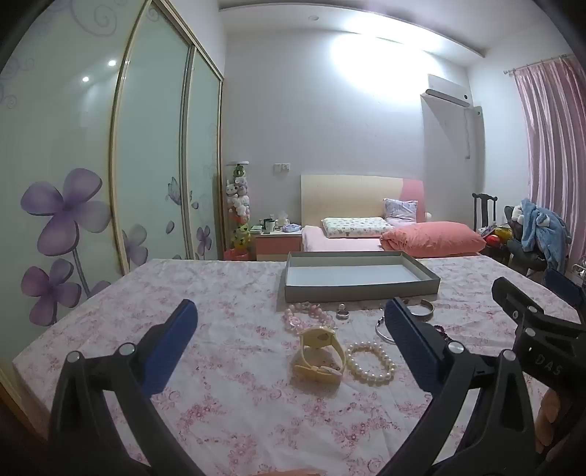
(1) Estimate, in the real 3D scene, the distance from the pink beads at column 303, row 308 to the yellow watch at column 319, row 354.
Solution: 11cm.
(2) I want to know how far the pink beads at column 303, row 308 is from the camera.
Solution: 38cm.
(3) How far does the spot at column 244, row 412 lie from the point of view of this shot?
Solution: 17cm.
